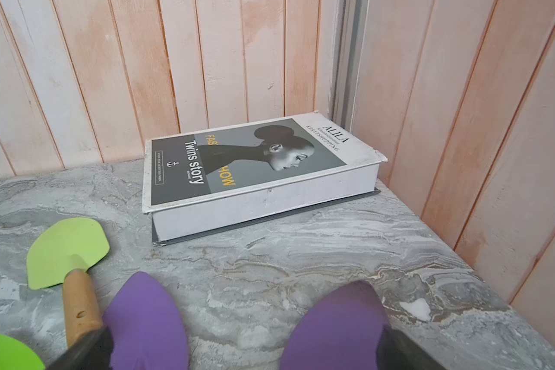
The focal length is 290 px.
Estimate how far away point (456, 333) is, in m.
0.217
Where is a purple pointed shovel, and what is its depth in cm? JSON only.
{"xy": [149, 357], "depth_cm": 20.8}
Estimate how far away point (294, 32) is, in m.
0.462
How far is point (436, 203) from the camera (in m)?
0.359
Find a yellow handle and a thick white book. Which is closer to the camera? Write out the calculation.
Yellow handle: pixel (83, 319), depth: about 20.3 cm
Thick white book: pixel (221, 177), depth: about 32.7 cm
Depths: 20.3 < 32.7
Closer to the camera: yellow handle
